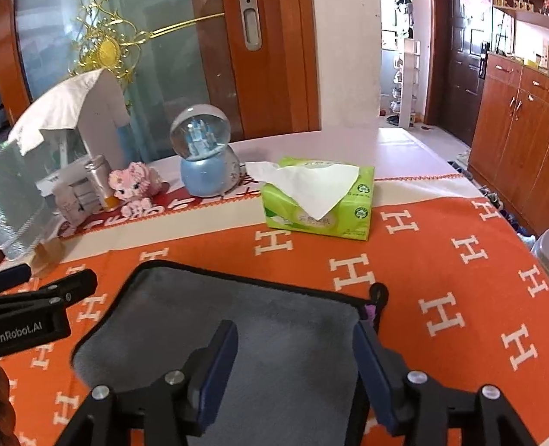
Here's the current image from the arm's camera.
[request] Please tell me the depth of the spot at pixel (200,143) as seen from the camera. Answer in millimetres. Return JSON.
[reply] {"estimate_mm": 399}
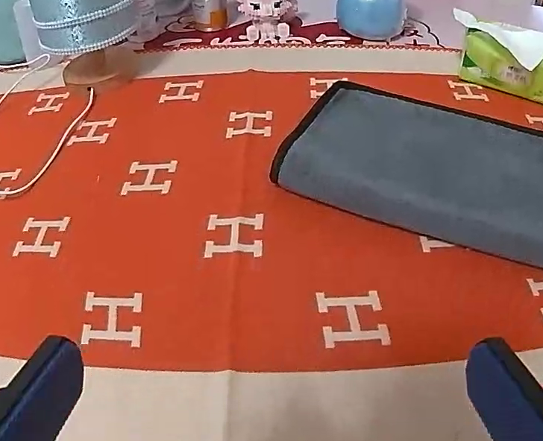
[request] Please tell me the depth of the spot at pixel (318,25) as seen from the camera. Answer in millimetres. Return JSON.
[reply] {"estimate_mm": 634}
